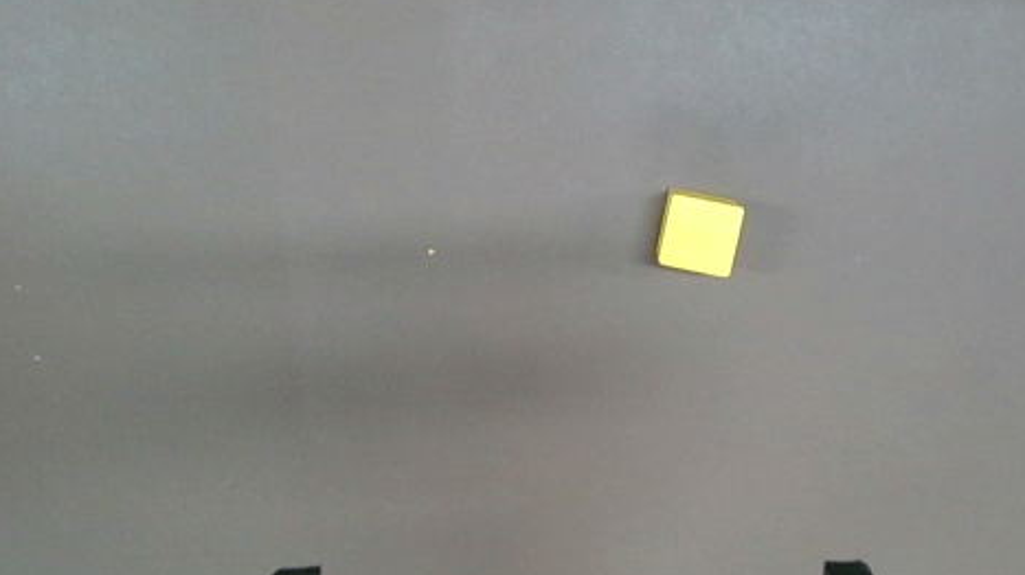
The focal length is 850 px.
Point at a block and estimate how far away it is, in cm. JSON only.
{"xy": [701, 233], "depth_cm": 57.0}
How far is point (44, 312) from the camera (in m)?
0.64
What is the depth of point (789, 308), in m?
0.63
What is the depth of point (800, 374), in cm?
63.9
